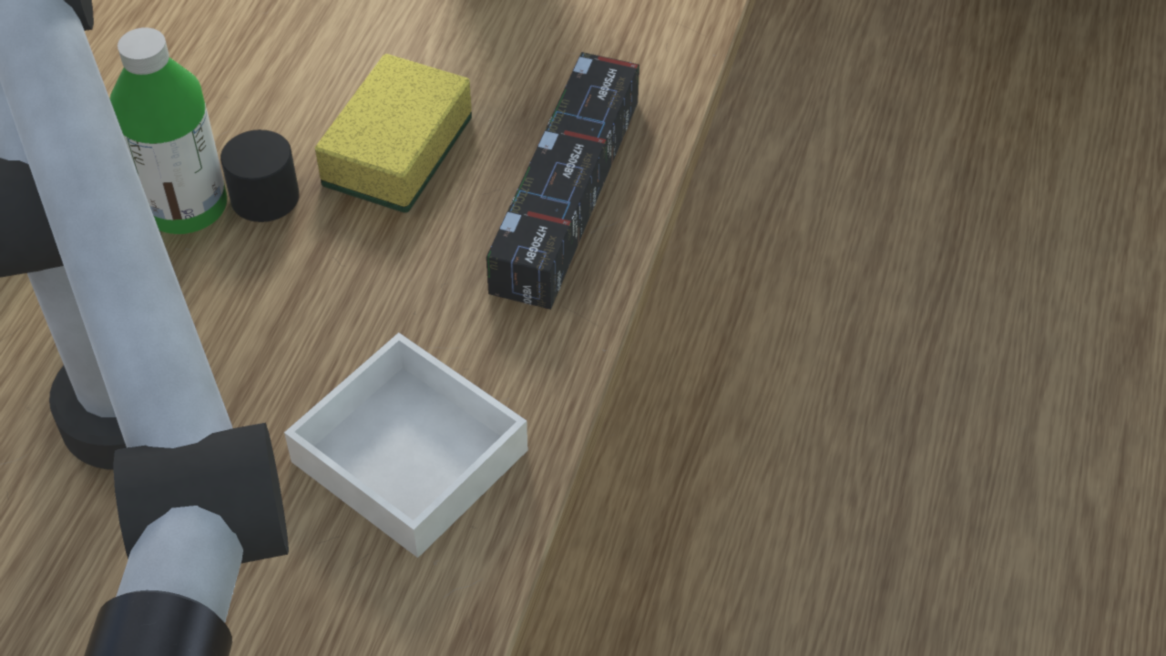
[request] Distance of the spot at column 381, row 510 from the lens?
[reply] The range from the camera to the spot at column 381, row 510 is 96.6 cm.
[request] Distance of the tray at column 407, row 443 from the lens?
[reply] The range from the camera to the tray at column 407, row 443 is 102.4 cm.
[request] Distance of the sponge at column 394, row 133 from the lens?
[reply] The range from the camera to the sponge at column 394, row 133 is 114.5 cm.
[request] Distance of the box at column 563, row 181 from the lens?
[reply] The range from the camera to the box at column 563, row 181 is 111.5 cm.
[request] Distance of the spot at column 1049, row 231 from the lens?
[reply] The range from the camera to the spot at column 1049, row 231 is 208.9 cm.
[request] Distance of the spot at column 594, row 122 from the lens?
[reply] The range from the camera to the spot at column 594, row 122 is 115.1 cm.
[request] Can you see whether the spot at column 741, row 541 or the cylinder at column 260, row 175 is farther from the camera?
[reply] Given the spot at column 741, row 541 and the cylinder at column 260, row 175, the farther one from the lens is the spot at column 741, row 541.
[request] If I'm looking through this camera, how far away is the spot at column 511, row 251?
[reply] The spot at column 511, row 251 is at a depth of 107.5 cm.
